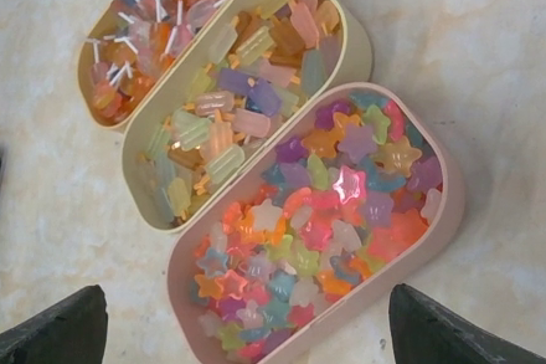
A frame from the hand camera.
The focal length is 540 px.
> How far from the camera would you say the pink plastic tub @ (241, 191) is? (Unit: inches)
13.1 in
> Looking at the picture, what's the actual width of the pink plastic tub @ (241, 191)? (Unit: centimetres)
10.6 cm
